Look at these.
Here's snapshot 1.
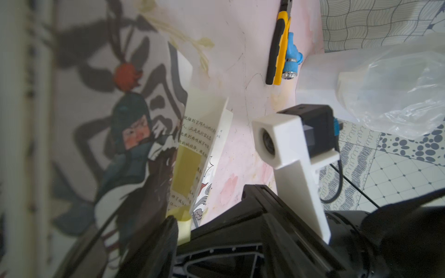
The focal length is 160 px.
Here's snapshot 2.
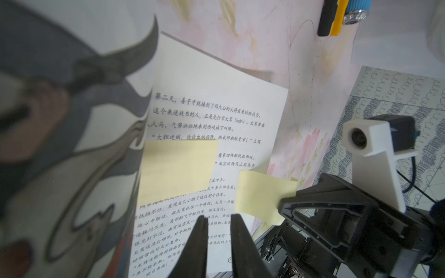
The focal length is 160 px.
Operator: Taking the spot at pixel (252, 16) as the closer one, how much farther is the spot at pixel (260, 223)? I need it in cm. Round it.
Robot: Approximately 19 centimetres
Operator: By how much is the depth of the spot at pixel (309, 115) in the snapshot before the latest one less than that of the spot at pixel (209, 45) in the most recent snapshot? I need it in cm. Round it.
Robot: 2 centimetres
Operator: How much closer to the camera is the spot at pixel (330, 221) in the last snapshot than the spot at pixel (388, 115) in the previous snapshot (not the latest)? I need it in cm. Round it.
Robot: 16 centimetres
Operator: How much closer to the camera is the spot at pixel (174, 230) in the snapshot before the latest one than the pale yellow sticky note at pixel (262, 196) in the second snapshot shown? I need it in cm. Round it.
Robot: 10 centimetres
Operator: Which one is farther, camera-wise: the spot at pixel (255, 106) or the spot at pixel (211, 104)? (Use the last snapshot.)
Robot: The spot at pixel (255, 106)
